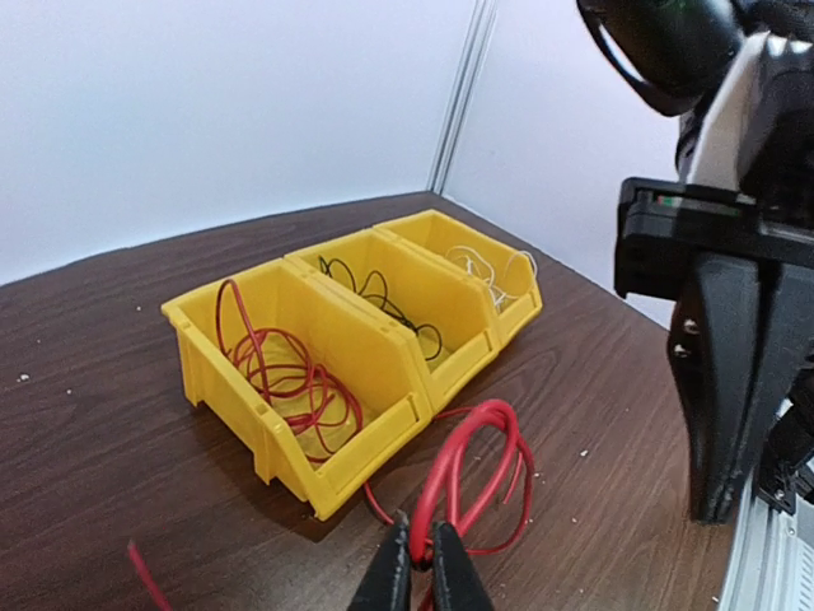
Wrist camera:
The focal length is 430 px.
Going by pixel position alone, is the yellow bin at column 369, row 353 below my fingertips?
No.
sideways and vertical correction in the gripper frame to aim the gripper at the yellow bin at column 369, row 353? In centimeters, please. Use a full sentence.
To center the yellow bin at column 369, row 353 on the tool axis, the gripper moves 4.0cm left and 6.8cm down.
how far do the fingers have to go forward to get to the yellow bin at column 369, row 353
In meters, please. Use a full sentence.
In the pointing direction, the distance still to close between the jaws and the yellow bin at column 369, row 353 is 0.215m.
